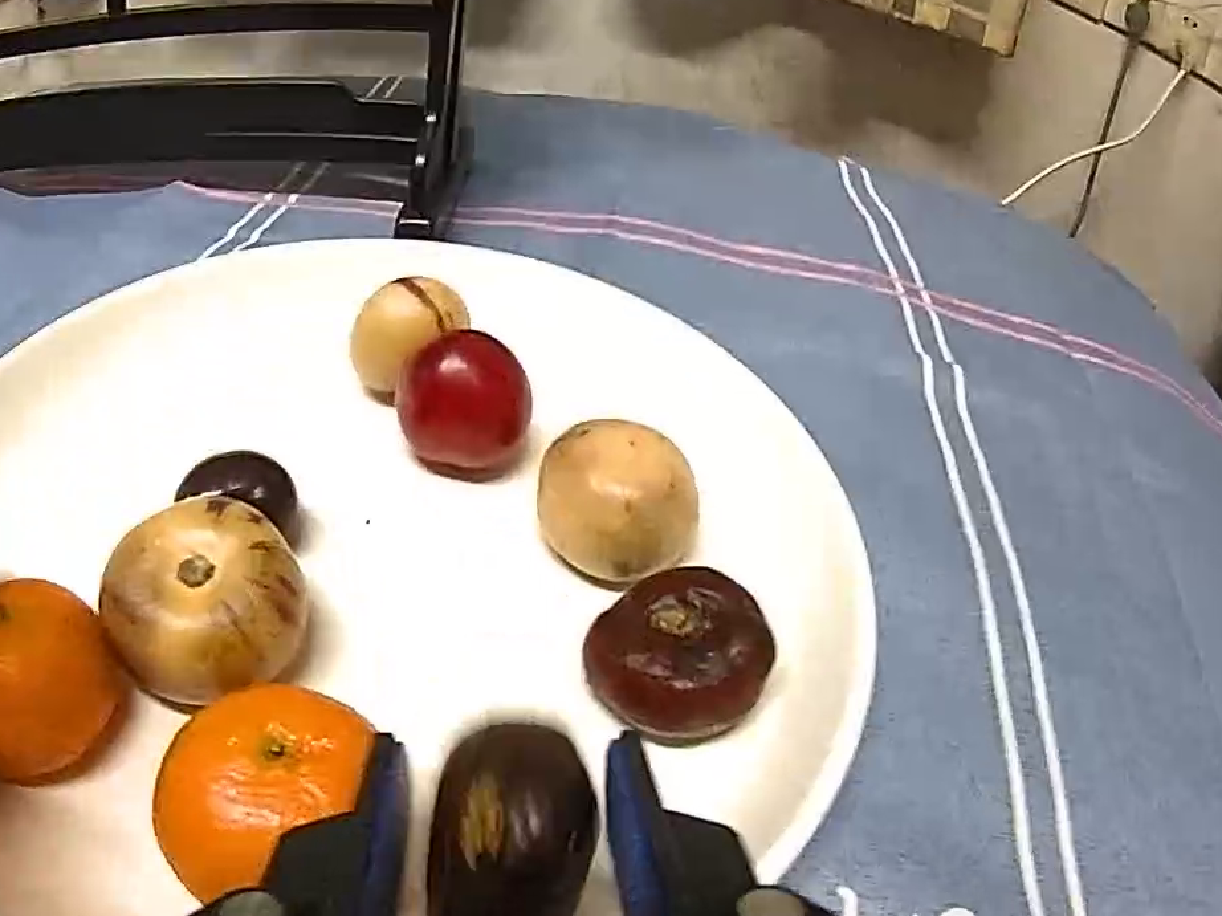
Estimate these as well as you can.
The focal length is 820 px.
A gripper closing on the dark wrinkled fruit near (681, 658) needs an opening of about 4.0cm.
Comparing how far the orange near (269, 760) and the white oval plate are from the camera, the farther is the white oval plate.
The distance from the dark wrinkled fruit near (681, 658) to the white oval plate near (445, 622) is 6.0cm.
